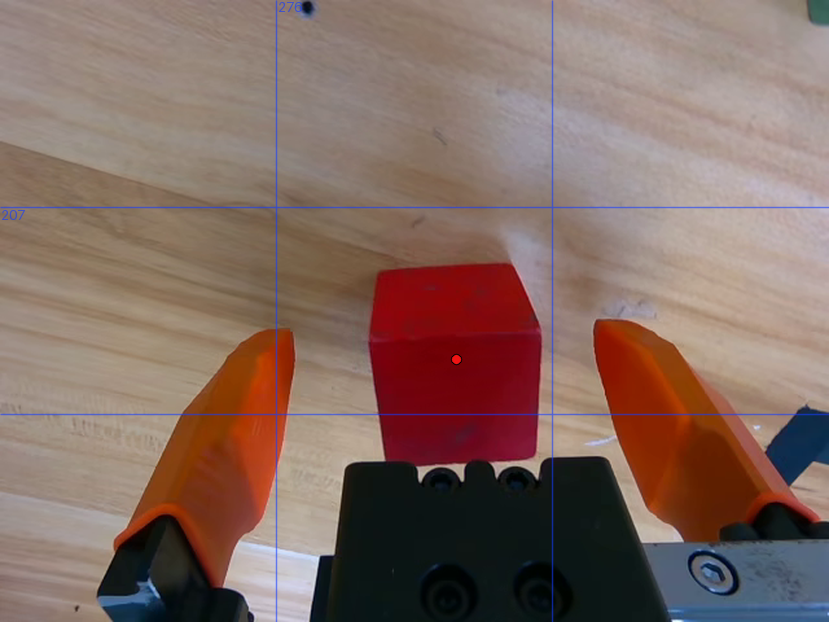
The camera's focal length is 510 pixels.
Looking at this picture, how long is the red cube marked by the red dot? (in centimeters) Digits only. 5.4
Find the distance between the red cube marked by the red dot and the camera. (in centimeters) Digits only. 11.4
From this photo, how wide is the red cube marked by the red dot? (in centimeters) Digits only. 3.8
